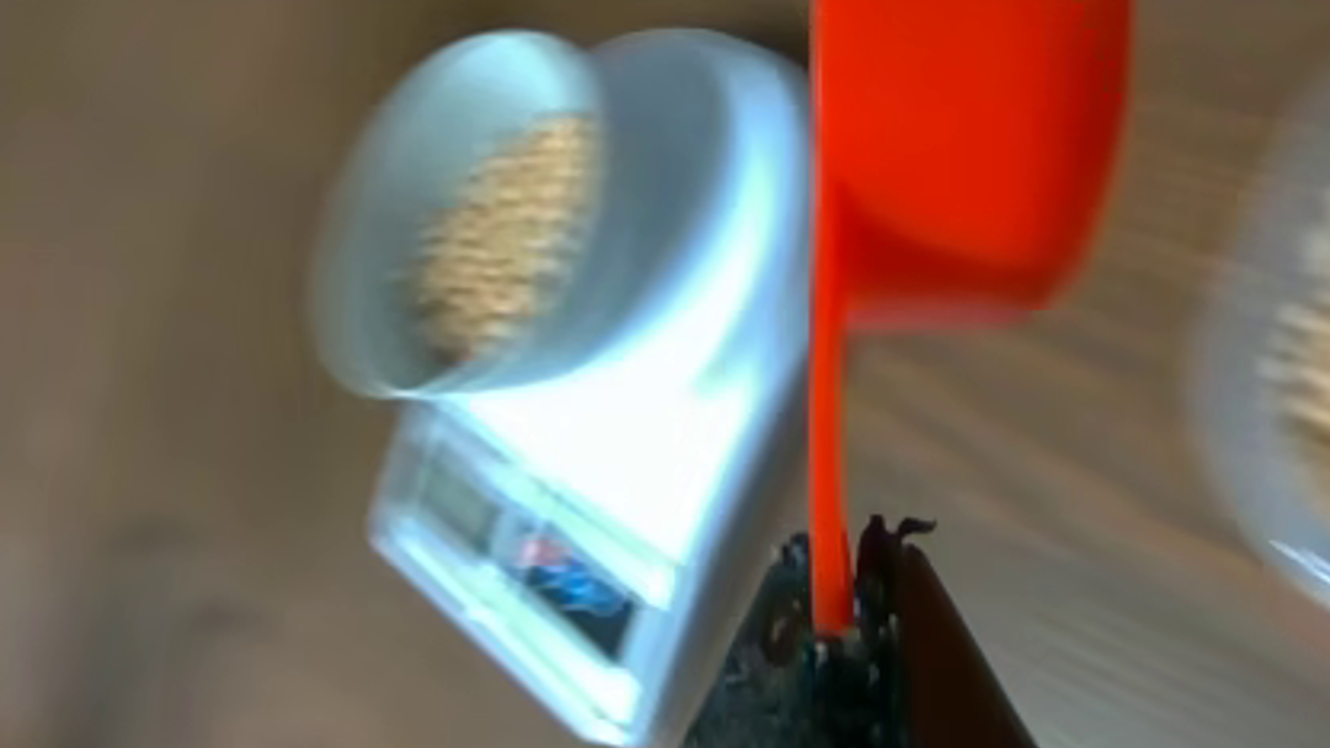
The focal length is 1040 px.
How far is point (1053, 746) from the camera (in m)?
0.256
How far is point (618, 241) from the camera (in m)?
0.293
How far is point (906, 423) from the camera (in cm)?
30.7
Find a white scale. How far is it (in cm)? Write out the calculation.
Pixel: (589, 490)
Endpoints: (500, 660), (802, 93)
Span in the image = √((802 − 500)² + (660 − 93)²) = 642 px
Real span ≈ 21.7 cm
Depth = focal length × real span ÷ span in the image = 1040 × 21.7 ÷ 642 = 35.2 cm
